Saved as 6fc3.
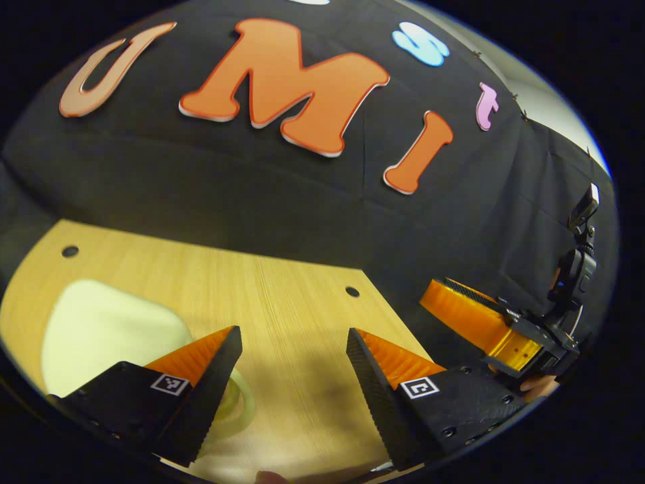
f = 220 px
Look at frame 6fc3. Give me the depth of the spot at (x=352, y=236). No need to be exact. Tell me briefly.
The spot at (x=352, y=236) sits 659 mm from the camera.
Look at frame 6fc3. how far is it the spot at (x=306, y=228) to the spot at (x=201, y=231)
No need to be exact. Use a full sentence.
The segment joining the spot at (x=306, y=228) and the spot at (x=201, y=231) has a length of 296 mm.
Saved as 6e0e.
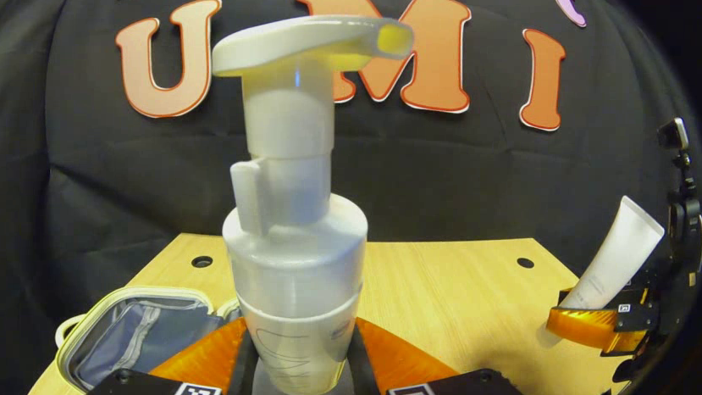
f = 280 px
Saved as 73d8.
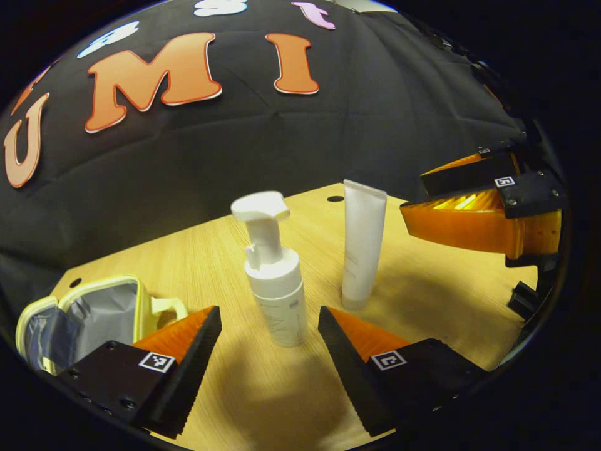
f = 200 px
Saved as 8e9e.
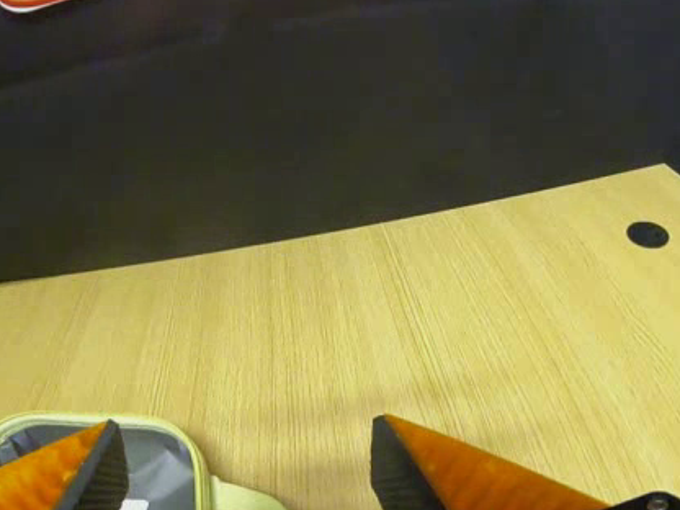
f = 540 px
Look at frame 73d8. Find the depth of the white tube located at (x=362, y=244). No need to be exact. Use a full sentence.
From the lens, the white tube located at (x=362, y=244) is about 199 mm away.
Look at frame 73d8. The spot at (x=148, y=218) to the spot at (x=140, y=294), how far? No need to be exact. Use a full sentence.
From the spot at (x=148, y=218) to the spot at (x=140, y=294) it is 376 mm.
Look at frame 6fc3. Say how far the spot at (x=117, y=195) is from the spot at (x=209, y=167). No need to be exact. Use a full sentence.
distance from the spot at (x=117, y=195) to the spot at (x=209, y=167) is roughly 265 mm
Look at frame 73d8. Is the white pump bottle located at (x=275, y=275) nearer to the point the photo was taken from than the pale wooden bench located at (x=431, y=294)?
Yes.
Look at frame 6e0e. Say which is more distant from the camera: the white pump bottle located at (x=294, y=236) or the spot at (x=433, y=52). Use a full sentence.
Between the white pump bottle located at (x=294, y=236) and the spot at (x=433, y=52), the object deeper in the scene is the spot at (x=433, y=52).
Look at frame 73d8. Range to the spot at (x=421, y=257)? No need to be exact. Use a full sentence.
The spot at (x=421, y=257) appears at a camera distance of 354 mm.
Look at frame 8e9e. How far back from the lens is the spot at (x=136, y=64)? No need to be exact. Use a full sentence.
Along the camera's viewing axis, the spot at (x=136, y=64) is 403 mm out.
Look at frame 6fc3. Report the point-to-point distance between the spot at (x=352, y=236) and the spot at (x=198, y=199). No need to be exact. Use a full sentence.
The straight-line distance between the spot at (x=352, y=236) and the spot at (x=198, y=199) is 454 mm.
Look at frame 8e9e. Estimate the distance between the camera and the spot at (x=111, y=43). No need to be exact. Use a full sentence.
Seen from the camera, the spot at (x=111, y=43) lies at a depth of 381 mm.
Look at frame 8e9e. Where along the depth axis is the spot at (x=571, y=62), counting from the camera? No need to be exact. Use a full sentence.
The spot at (x=571, y=62) has a depth from the camera of 486 mm.
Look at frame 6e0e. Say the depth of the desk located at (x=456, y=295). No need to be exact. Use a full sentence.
From the lens, the desk located at (x=456, y=295) is about 553 mm away.
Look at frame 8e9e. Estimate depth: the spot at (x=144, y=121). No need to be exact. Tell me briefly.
The camera depth at the spot at (x=144, y=121) is 450 mm.
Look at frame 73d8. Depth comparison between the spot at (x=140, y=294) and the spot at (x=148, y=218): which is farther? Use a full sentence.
Between the spot at (x=140, y=294) and the spot at (x=148, y=218), the greater distance from the camera belongs to the spot at (x=148, y=218).
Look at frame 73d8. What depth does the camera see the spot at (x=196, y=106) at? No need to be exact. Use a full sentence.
The range from the camera to the spot at (x=196, y=106) is 398 mm.
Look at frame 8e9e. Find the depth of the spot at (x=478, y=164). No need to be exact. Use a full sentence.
From where the picture was taken, the spot at (x=478, y=164) is about 575 mm away.
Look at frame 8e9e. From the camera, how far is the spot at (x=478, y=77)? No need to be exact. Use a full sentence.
The distance from the camera to the spot at (x=478, y=77) is 482 mm.
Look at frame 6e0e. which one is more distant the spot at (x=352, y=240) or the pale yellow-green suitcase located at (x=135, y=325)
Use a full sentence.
Of the two, the spot at (x=352, y=240) and the pale yellow-green suitcase located at (x=135, y=325), the farther is the pale yellow-green suitcase located at (x=135, y=325).
